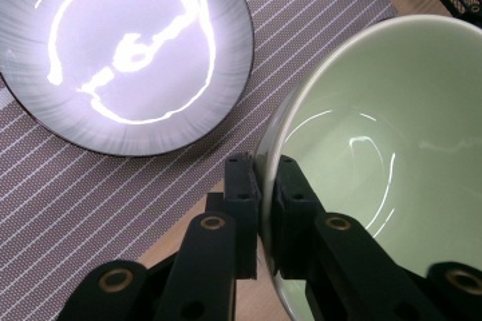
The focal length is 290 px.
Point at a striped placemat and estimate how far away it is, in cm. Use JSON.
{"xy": [58, 207], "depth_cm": 21.9}
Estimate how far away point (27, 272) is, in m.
0.213
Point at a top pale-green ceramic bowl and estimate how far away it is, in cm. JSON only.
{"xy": [391, 126], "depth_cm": 17.0}
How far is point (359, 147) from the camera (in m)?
0.174
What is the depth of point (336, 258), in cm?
5.9
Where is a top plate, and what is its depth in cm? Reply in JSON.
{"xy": [125, 71], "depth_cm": 22.9}
